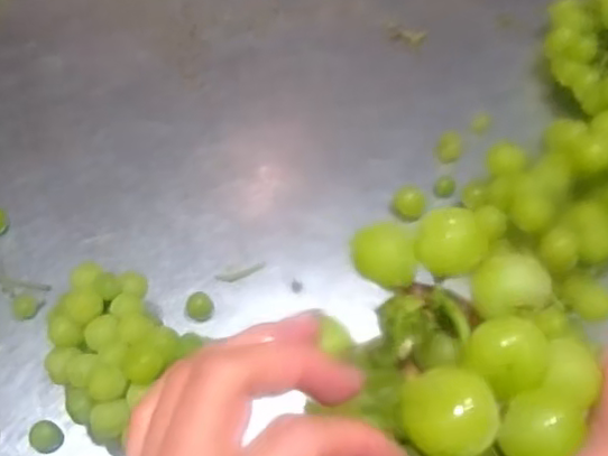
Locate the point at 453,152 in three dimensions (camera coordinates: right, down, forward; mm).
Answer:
(125, -62, 654)

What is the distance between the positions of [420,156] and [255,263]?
0.176 m

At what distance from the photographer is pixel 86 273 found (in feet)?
1.633

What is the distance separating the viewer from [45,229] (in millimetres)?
584

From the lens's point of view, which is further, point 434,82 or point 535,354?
point 434,82

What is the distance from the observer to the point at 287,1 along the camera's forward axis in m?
0.736

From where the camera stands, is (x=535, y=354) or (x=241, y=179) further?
(x=241, y=179)

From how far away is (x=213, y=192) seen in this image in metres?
0.618

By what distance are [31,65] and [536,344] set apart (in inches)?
22.78

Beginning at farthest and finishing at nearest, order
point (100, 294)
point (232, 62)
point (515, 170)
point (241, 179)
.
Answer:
point (232, 62), point (241, 179), point (515, 170), point (100, 294)

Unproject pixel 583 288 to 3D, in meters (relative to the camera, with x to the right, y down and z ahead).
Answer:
(0.201, 0.046, 0.556)

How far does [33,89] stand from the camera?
0.662 m

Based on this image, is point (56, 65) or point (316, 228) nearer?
point (316, 228)

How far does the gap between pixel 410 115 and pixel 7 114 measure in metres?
0.361

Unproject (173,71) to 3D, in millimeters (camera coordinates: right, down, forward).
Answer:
(-122, -143, 679)

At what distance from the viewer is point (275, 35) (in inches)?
28.09

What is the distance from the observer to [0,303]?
54.6 centimetres

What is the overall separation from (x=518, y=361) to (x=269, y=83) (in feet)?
1.616

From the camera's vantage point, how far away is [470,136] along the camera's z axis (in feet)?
2.187

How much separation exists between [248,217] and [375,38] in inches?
8.77

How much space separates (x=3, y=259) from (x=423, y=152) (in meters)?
0.367

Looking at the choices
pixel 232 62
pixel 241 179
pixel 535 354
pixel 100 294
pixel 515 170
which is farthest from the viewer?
pixel 232 62

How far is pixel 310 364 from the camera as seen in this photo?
0.210m
